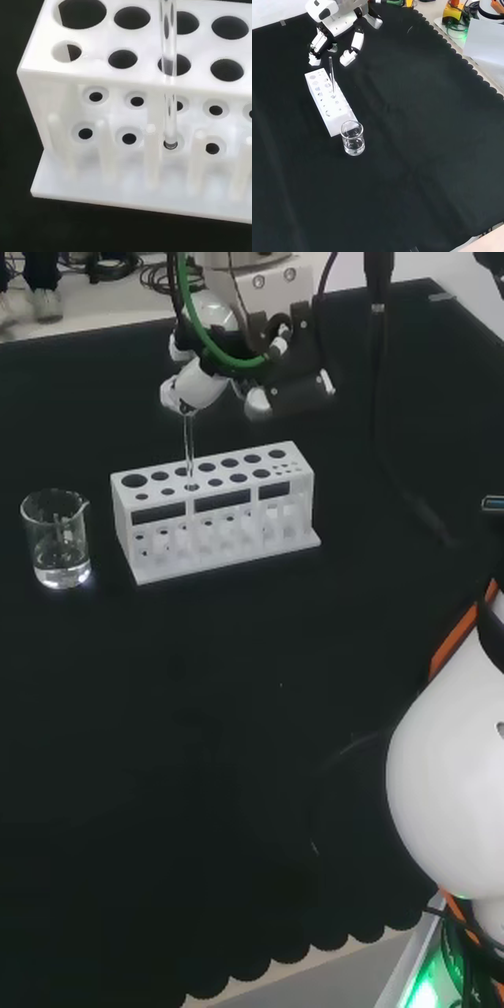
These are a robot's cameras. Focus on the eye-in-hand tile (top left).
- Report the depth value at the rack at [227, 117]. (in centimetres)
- Looks like 33.6 centimetres.
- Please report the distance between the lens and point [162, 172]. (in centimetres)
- I'd say 31.2 centimetres.
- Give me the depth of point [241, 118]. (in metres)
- I'd estimate 0.335 metres.
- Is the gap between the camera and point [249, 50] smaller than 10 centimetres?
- nope
